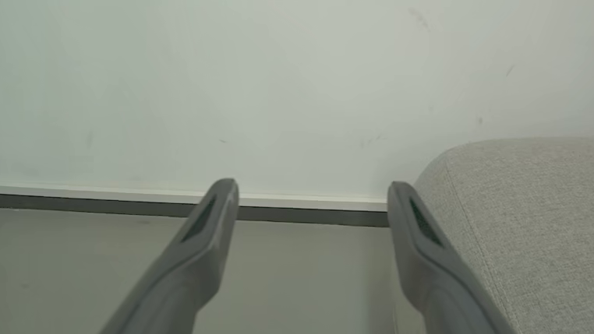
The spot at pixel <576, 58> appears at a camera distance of 23.5 in.
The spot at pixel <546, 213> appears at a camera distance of 12.2 in.
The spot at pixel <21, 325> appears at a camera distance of 25.4 in.
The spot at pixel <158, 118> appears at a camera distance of 29.8 in.
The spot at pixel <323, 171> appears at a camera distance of 30.5 in.
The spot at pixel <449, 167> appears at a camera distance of 16.8 in.
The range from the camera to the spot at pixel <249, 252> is 30.7 in.
